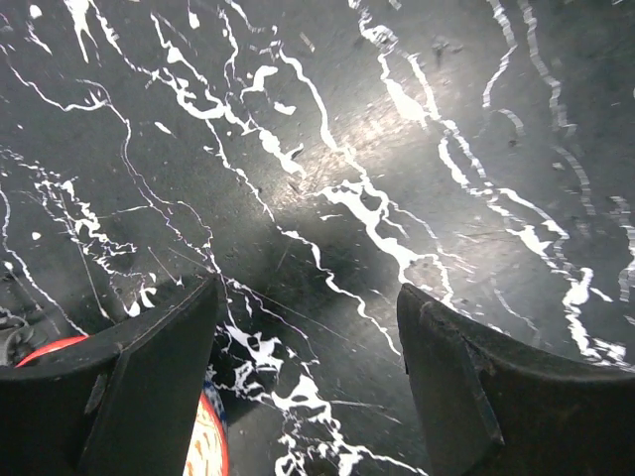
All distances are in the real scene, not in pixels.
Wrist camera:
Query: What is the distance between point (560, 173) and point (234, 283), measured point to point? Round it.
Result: 19 cm
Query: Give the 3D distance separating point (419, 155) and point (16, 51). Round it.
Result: 23 cm
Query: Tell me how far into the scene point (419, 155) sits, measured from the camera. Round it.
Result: 21 cm
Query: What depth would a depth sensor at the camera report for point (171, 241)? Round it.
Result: 22 cm
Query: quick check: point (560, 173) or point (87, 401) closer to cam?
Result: point (87, 401)
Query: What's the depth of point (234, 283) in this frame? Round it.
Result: 22 cm
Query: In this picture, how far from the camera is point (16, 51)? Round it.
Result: 22 cm
